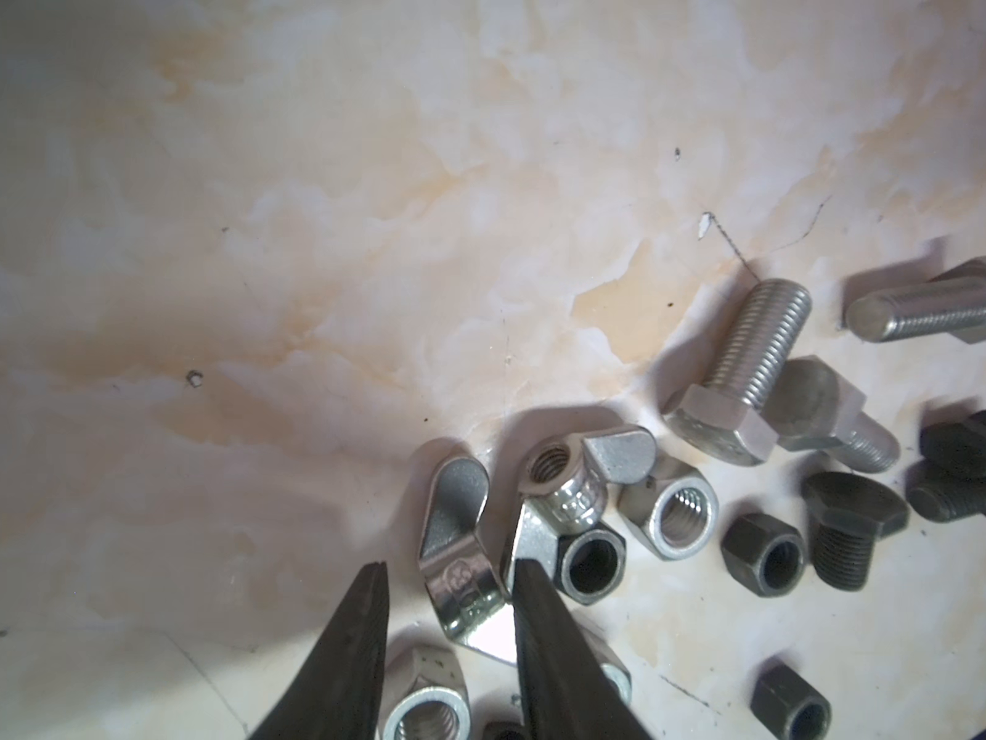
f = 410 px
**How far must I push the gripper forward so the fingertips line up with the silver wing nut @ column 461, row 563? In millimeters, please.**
The silver wing nut @ column 461, row 563: 8 millimeters.

